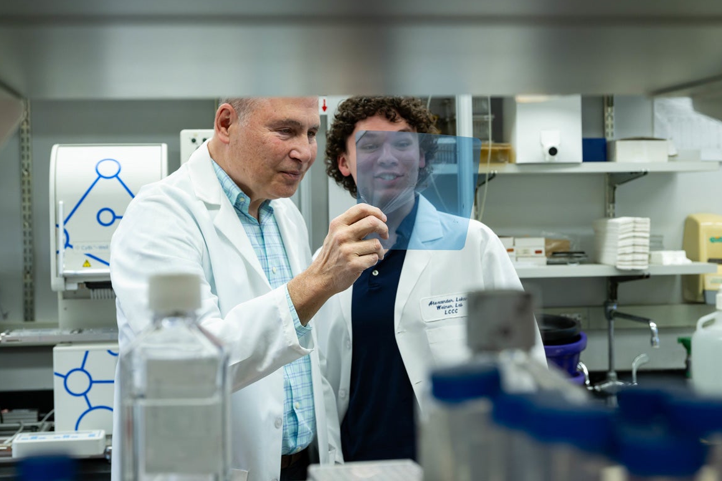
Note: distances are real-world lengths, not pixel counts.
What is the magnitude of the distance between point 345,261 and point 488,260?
1.81 feet

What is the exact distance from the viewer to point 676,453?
0.37m

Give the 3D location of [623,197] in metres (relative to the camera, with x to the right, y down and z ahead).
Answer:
(1.44, -0.24, 3.53)

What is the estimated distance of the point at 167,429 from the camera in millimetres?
512

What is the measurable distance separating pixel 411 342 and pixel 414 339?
0.01m

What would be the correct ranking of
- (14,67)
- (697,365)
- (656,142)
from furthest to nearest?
(656,142) → (697,365) → (14,67)

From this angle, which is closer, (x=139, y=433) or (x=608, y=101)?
(x=139, y=433)

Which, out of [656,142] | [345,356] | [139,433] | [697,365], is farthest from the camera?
[656,142]

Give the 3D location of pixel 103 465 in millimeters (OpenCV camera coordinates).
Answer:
(-914, 797, 2268)

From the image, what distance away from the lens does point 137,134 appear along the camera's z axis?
3.42 metres

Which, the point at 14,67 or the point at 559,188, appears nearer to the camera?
the point at 14,67

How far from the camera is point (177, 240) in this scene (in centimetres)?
136

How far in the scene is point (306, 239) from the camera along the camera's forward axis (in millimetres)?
1912

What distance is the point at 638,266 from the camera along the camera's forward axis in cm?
297

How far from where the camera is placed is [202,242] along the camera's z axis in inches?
56.3

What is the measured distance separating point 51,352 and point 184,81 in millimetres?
2985

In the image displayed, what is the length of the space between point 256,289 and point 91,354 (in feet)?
4.03

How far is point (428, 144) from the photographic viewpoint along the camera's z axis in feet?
4.37

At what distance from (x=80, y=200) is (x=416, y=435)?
1715mm

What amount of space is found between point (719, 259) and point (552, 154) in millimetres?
1146

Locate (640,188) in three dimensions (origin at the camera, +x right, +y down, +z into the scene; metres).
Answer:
(1.54, -0.29, 3.53)

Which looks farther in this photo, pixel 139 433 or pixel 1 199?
pixel 1 199

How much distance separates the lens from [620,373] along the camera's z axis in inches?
136
